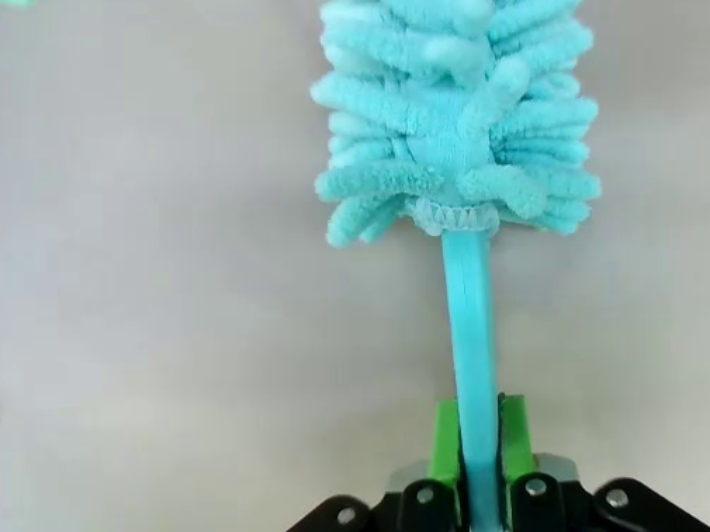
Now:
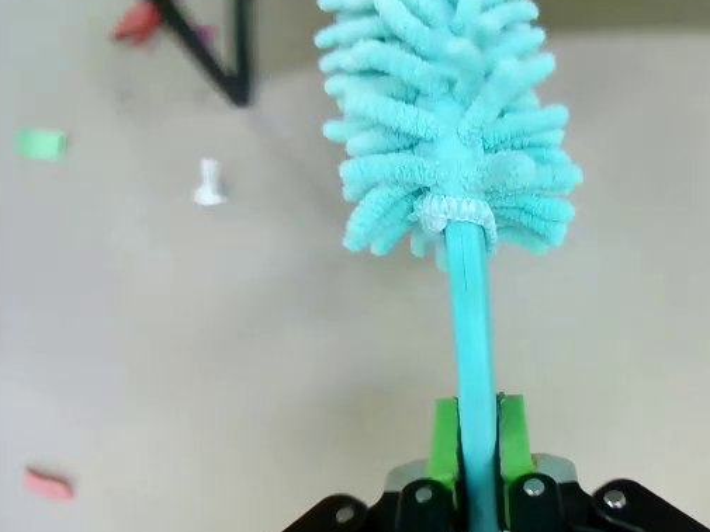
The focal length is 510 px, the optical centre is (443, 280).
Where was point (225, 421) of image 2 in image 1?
[155, 393]
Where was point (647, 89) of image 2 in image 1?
out of view
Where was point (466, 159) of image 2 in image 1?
moved
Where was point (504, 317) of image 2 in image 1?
[591, 352]
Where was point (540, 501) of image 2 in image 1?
on the gripper
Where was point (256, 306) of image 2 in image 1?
[221, 244]
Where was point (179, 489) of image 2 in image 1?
[92, 456]
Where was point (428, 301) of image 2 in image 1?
hidden
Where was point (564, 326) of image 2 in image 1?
[673, 385]
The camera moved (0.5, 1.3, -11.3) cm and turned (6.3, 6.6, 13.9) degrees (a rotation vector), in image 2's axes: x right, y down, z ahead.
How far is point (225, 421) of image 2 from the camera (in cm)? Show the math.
Match in image 1: (155, 393)
Lens distortion: too large to triangulate
Estimated depth ≈ 28.1 cm
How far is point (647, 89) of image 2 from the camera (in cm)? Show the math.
Match in image 1: out of view, so can't triangulate
Estimated depth ≈ 30.8 cm
